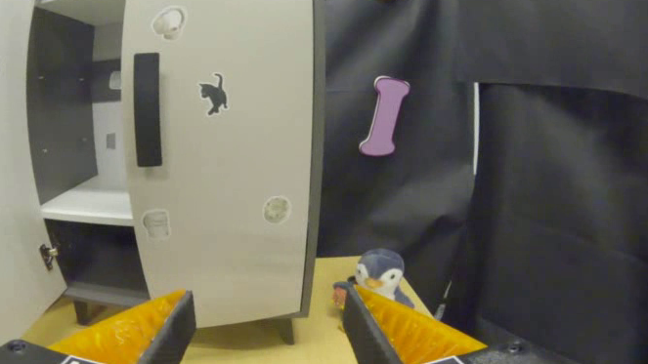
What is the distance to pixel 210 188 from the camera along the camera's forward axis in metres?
0.366

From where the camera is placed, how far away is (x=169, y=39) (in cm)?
28.9

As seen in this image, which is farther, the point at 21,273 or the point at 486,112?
the point at 486,112

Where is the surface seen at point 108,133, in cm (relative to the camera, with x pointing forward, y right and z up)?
(56.9, -47.7, 12.4)

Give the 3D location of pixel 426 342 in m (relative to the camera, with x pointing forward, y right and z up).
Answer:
(0.099, 0.041, -0.067)

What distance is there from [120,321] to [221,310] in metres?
0.381

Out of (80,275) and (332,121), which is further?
(332,121)

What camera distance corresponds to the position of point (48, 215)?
0.363 metres

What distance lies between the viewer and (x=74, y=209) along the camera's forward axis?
16.26 inches

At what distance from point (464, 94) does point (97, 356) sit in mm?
1146

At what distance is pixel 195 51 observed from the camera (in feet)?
1.005

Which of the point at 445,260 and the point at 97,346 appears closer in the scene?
the point at 97,346

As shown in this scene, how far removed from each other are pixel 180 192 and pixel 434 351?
34.1 cm

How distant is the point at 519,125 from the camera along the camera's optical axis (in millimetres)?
842

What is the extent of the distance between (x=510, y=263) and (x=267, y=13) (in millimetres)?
1051

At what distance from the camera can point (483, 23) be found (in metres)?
0.861

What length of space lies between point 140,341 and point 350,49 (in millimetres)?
974

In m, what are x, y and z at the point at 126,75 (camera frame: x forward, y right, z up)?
(0.281, -0.217, 0.138)

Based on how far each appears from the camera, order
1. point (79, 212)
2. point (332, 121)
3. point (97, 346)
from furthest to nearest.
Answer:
point (332, 121)
point (79, 212)
point (97, 346)

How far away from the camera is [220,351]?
0.556 metres

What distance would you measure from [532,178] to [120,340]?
3.402 feet

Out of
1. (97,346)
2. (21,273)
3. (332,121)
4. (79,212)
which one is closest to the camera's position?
(97,346)

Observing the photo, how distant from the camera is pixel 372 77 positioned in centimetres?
92.3
